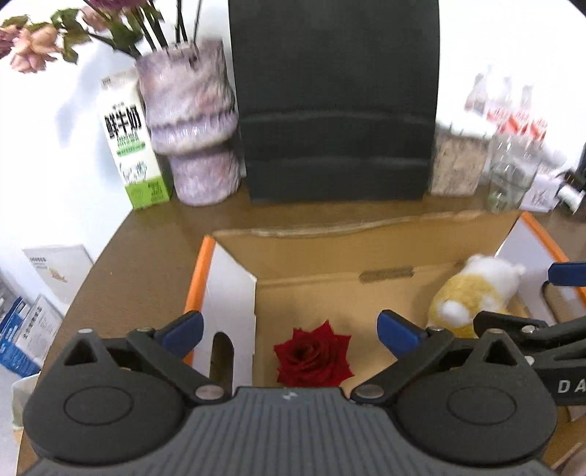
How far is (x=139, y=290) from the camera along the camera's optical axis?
0.934 feet

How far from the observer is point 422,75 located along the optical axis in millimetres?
259

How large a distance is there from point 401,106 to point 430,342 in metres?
0.308

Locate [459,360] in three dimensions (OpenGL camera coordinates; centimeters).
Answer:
(6.2, -4.3, -8.1)

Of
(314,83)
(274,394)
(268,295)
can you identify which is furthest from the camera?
(314,83)

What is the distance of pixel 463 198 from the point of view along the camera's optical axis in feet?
1.231

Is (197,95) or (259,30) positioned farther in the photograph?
(197,95)

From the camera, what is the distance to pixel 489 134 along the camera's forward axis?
29.7 centimetres

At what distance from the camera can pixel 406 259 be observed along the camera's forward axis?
0.262 m

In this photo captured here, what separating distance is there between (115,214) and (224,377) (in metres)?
0.578

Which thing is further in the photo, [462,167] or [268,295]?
[462,167]

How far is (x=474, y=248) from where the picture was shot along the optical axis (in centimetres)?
25.5

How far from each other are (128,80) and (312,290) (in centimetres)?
39.6

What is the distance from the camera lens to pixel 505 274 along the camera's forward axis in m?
0.192

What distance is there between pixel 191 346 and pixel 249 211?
27.9 cm

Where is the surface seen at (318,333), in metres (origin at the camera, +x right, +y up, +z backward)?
(0.021, -0.066, -0.197)

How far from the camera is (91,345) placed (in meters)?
0.071

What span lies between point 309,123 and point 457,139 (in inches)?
8.38

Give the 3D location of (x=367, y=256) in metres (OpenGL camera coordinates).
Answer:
(0.073, -0.011, -0.256)

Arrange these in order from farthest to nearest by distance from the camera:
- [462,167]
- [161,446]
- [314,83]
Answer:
1. [462,167]
2. [314,83]
3. [161,446]

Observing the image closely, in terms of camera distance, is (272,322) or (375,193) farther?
(375,193)

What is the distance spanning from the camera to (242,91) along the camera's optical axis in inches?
11.66

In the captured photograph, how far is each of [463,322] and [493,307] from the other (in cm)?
2.9
